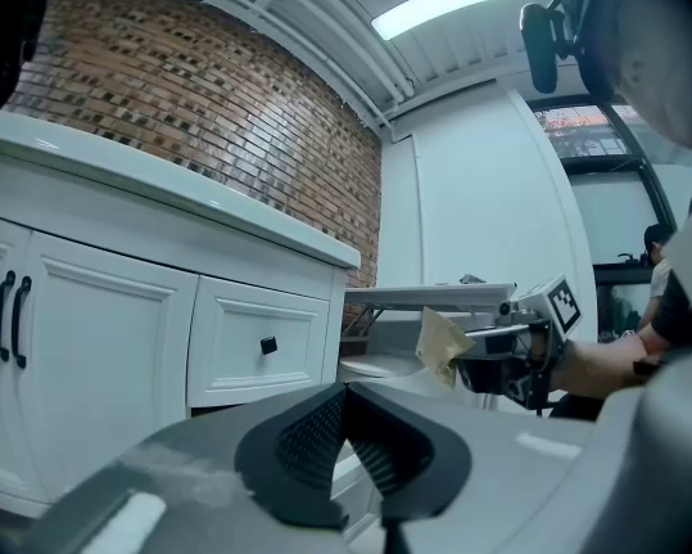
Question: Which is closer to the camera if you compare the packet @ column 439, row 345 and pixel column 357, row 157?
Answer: packet @ column 439, row 345

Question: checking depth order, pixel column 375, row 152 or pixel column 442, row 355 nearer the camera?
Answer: pixel column 442, row 355

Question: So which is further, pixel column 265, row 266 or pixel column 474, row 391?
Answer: pixel column 265, row 266

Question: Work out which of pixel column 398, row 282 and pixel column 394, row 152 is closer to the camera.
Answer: pixel column 398, row 282

